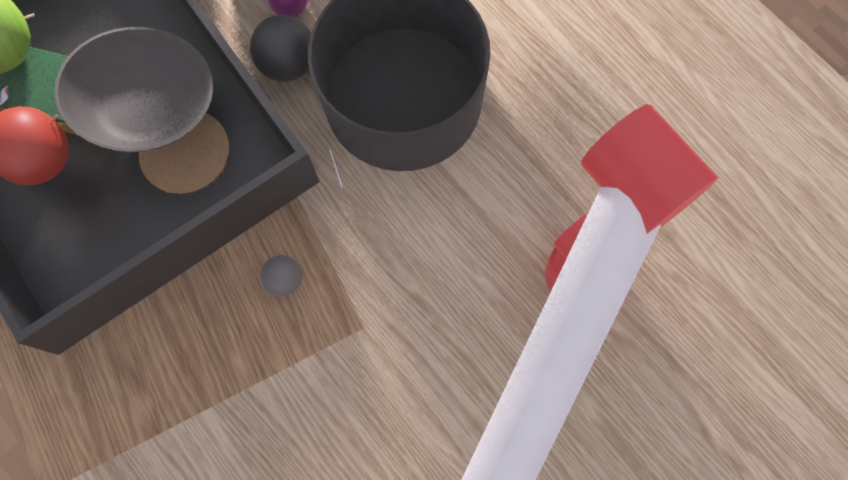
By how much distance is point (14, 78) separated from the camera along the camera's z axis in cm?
78.2

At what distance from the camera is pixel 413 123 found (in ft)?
2.619

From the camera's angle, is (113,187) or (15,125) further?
(113,187)

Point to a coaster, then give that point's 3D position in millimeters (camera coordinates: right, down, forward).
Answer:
(189, 159), at (-238, -82, 788)

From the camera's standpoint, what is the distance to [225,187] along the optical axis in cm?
78.3

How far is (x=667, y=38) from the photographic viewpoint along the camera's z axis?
826mm

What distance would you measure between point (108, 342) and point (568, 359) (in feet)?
1.590

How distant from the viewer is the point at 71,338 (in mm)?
728

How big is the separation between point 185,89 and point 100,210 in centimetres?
14.9

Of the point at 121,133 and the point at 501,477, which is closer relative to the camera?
the point at 501,477

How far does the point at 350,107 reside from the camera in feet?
2.640

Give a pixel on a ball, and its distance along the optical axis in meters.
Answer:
(281,48), 0.760 meters

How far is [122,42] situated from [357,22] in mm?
236

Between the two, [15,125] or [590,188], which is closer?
[15,125]

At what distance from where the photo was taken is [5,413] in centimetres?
142.9

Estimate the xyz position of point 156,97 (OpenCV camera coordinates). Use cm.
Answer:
(-27.0, -14.4, 78.3)

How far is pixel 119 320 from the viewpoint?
749 millimetres

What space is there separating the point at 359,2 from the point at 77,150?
1.073 ft

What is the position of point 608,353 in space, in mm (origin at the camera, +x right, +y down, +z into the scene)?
(174, 107, 733)
